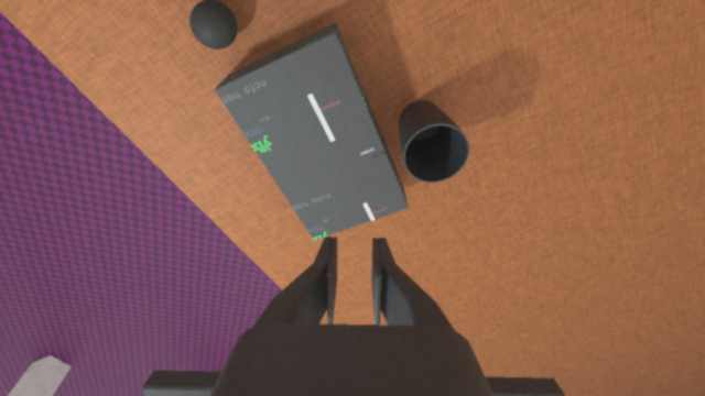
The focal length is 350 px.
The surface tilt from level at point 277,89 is 0°.
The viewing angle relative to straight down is 35°.
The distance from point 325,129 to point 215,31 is 5.3 inches.
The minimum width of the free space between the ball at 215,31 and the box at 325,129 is 1.0 inches.
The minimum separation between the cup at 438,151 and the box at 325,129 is 0.7 inches.
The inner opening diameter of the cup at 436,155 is 2.4 inches.
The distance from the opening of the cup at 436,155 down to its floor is 3.3 inches.
